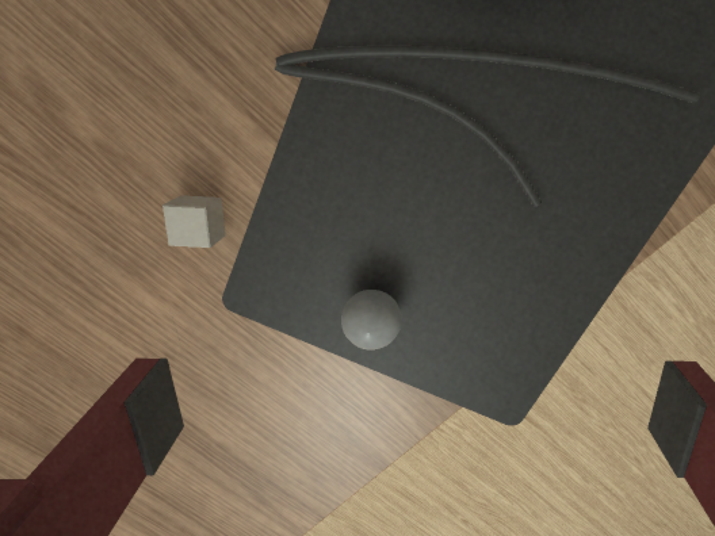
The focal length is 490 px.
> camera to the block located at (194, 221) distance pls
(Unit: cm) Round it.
34
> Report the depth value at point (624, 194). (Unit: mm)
316
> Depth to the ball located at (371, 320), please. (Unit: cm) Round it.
33
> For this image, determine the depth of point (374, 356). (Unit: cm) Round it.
39
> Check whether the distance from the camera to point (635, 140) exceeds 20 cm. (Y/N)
Y
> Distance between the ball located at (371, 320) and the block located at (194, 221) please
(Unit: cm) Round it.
13
